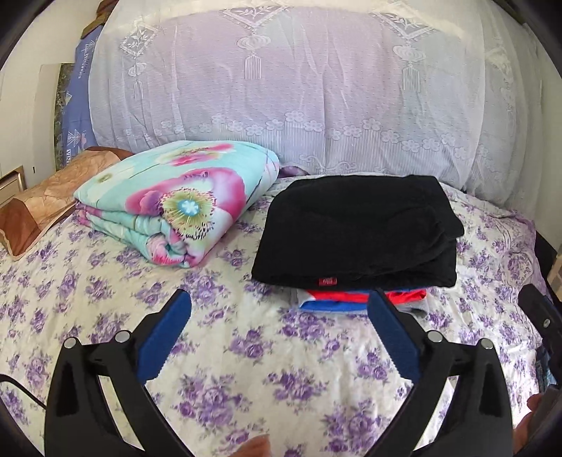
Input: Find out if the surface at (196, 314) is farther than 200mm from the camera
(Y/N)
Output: Y.
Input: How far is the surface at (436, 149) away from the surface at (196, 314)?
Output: Estimated: 659mm.
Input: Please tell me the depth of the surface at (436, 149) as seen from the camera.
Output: It's about 443mm away.
